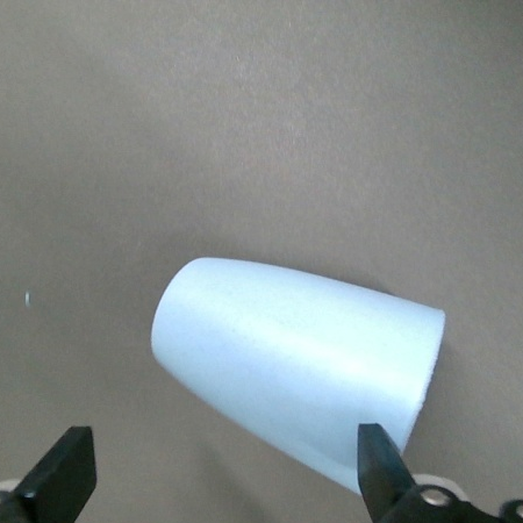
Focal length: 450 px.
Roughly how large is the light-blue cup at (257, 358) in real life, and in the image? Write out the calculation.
True size ≈ 11.2 cm
Edge pixels: (152, 327), (419, 407)
Size in pixels = √((419 − 152)² + (407 − 327)²) = 279 px
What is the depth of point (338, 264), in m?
0.22
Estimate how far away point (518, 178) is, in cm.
20.3
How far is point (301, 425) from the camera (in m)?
0.16
